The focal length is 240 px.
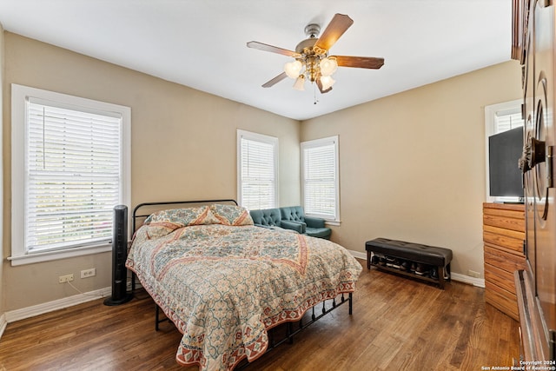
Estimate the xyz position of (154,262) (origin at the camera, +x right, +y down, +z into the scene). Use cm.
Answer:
(-116, 73, 225)

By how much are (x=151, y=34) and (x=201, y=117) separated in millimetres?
1524

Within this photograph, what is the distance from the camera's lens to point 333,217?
4984 millimetres

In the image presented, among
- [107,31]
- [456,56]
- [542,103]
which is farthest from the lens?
[456,56]

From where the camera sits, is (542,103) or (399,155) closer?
(542,103)

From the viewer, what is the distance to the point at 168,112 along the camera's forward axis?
3.58m

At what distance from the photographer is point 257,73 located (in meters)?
3.33

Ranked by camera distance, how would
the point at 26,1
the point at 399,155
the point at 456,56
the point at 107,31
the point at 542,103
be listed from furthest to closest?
1. the point at 399,155
2. the point at 456,56
3. the point at 107,31
4. the point at 26,1
5. the point at 542,103

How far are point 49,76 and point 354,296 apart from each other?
4.38 m

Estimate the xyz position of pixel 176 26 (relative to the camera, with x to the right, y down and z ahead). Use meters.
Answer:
(-1.01, -1.58, 2.38)

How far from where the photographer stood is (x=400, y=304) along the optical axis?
278 cm

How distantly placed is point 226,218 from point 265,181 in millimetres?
1602

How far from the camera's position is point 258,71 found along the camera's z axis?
3.28 m

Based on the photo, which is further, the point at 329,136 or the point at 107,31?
the point at 329,136

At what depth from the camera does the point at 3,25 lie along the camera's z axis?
93.0 inches

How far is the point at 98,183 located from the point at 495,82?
5200mm

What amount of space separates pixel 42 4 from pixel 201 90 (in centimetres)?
200

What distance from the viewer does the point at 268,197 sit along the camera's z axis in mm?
5023

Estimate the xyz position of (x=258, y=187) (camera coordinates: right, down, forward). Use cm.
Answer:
(-39, 4, 482)

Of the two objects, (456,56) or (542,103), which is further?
(456,56)

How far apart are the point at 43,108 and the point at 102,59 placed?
35.2 inches

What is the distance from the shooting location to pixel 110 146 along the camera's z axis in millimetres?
3068

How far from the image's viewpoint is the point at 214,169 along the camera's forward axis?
162 inches
